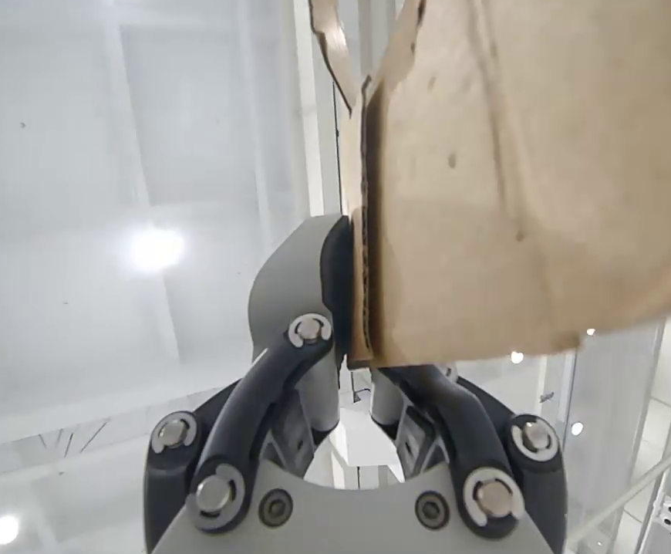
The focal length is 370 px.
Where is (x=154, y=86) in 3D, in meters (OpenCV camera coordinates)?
(-2.085, -2.179, 4.109)

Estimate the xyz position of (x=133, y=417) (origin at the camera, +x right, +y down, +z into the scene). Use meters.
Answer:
(-2.840, 1.959, 5.323)

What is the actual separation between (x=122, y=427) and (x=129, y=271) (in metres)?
2.266

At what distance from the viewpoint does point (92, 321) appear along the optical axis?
4.630 metres

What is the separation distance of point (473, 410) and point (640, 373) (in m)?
5.560

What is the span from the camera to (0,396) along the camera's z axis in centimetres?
445.9

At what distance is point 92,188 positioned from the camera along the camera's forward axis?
4169 mm

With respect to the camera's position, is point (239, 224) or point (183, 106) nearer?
point (183, 106)

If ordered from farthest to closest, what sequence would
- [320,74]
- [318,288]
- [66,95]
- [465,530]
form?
[320,74], [66,95], [318,288], [465,530]

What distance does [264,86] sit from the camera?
4653 millimetres

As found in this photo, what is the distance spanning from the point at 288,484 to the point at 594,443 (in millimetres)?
5695

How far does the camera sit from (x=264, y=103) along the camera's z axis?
15.434ft

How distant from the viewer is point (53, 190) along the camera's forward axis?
4.003 meters

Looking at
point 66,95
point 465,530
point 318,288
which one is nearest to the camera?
point 465,530

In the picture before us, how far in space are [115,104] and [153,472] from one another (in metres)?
5.005

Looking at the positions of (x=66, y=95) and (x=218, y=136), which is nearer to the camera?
(x=66, y=95)

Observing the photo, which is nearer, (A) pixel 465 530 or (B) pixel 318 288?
(A) pixel 465 530

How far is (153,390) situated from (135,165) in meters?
3.017

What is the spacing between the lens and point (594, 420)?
432.0 cm

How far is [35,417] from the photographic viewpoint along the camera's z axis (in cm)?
471.4

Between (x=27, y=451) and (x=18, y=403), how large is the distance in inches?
26.06

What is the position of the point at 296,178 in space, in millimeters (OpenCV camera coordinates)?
(-551, -1394, 5193)

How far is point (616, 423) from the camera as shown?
4297mm
